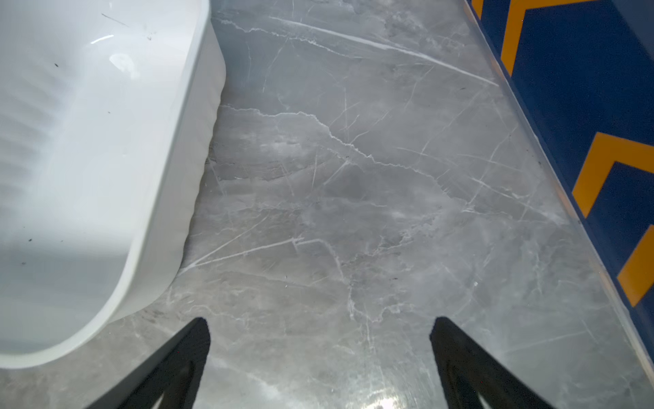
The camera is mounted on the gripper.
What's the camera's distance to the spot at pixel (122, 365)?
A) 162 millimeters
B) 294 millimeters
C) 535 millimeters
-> A
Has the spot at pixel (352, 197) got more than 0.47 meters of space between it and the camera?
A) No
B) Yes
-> A
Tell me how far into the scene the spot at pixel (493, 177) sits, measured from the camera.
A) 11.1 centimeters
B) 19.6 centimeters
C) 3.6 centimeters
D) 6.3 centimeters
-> B
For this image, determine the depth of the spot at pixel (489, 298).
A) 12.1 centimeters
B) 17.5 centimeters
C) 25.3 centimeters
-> B
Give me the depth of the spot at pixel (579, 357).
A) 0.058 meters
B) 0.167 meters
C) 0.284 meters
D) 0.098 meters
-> B
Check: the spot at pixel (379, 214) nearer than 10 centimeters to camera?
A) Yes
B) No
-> B
